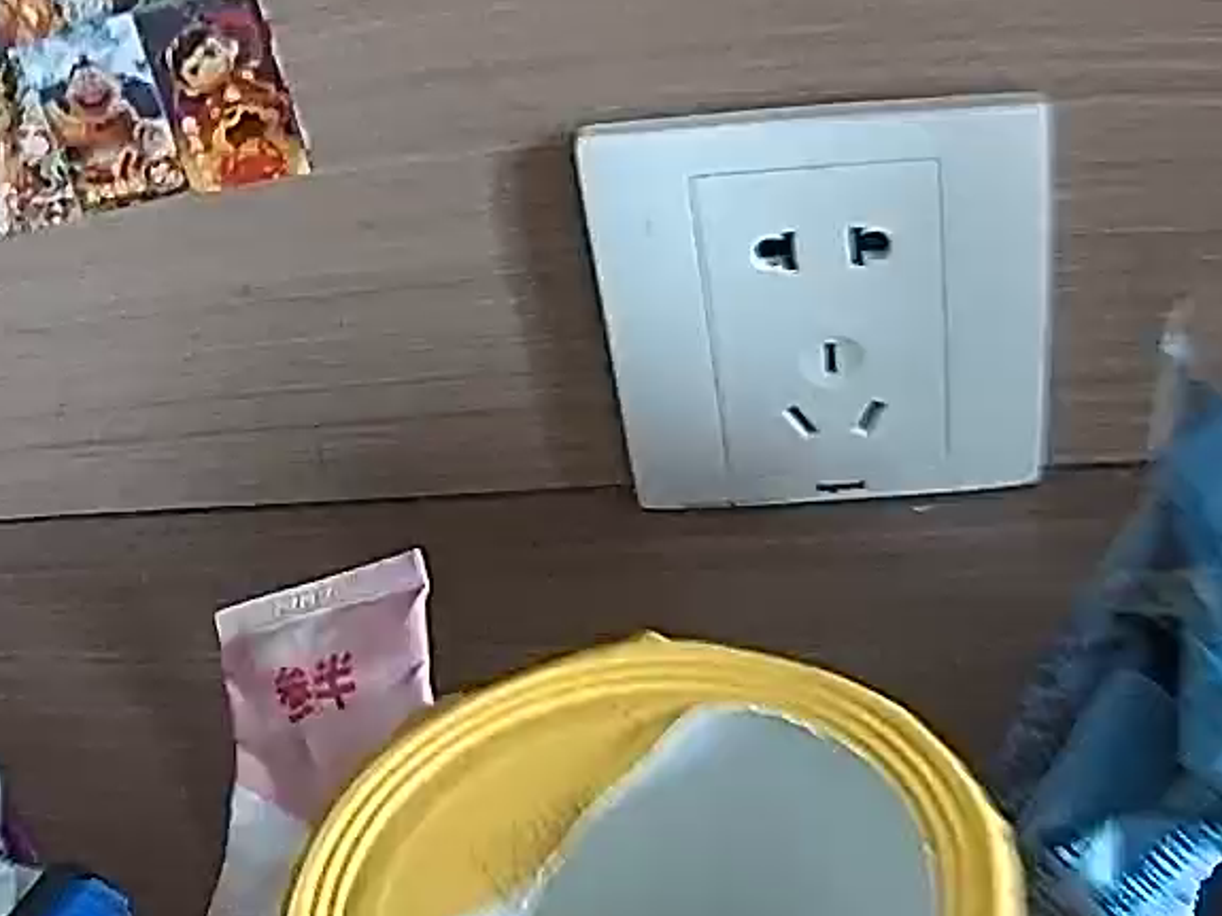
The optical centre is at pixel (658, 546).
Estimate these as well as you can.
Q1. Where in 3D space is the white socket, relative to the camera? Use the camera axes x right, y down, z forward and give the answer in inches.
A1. 1.2, -1.6, 9.5

